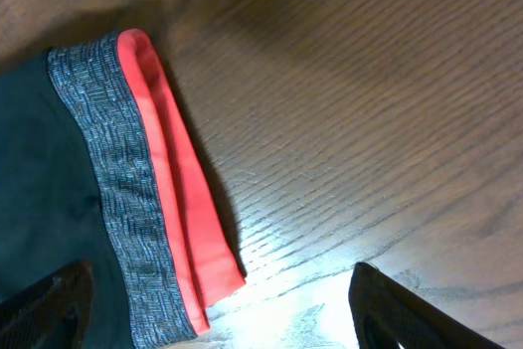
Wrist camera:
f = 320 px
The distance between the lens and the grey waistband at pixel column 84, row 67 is 154 mm.
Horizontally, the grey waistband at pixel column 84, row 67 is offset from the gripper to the left.
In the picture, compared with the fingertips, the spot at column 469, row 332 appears lower.
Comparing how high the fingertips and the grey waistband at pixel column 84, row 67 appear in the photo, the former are lower.
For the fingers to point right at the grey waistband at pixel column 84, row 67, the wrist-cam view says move up.
